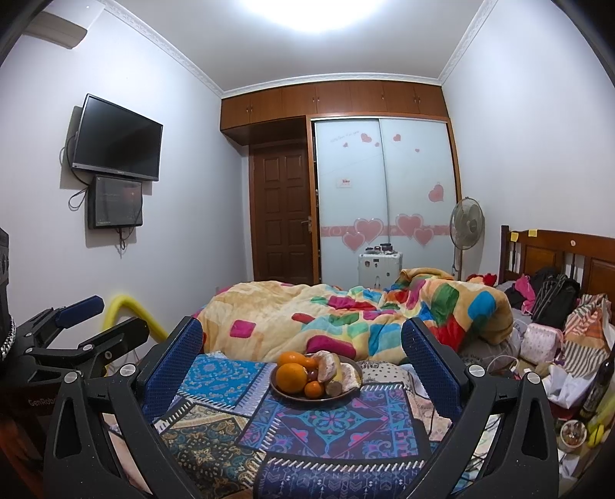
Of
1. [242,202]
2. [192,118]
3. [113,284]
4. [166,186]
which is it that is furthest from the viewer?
[242,202]

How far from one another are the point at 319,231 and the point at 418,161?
1.247 m

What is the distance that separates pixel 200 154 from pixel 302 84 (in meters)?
1.340

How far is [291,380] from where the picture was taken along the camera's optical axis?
40.2cm

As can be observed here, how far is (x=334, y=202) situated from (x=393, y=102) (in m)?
1.287

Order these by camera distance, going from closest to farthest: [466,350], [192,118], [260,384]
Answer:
1. [260,384]
2. [466,350]
3. [192,118]

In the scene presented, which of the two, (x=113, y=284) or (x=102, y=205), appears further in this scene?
(x=113, y=284)

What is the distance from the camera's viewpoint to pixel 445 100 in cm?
184.0

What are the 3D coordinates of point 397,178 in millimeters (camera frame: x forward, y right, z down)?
(2110, 949, -746)

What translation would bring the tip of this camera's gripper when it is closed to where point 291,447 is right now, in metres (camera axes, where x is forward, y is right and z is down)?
(0.141, -0.015, 0.254)

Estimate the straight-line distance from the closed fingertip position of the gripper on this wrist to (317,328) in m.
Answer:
0.660

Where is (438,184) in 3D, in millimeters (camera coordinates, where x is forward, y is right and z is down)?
(2019, 1383, -709)

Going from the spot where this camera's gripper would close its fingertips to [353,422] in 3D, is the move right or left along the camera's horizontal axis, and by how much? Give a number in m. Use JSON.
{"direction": "right", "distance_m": 0.088}

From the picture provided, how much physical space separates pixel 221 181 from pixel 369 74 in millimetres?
2060

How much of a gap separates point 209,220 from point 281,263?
113.2 cm

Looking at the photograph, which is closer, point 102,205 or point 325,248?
point 102,205

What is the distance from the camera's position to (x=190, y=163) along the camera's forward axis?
1889mm

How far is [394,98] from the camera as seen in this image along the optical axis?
1963mm

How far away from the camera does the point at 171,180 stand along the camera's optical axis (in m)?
1.643

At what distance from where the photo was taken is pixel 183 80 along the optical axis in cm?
155.1

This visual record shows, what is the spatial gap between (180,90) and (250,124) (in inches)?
36.10

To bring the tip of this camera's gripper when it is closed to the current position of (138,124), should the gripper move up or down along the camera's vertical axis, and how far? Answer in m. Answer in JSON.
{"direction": "up", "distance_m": 0.884}

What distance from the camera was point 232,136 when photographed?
2583 millimetres

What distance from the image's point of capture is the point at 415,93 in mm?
1906

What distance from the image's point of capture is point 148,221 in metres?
1.415

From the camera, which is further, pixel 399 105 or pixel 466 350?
pixel 399 105

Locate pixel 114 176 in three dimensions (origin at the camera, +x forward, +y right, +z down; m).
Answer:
(1.012, -1.079, -0.454)
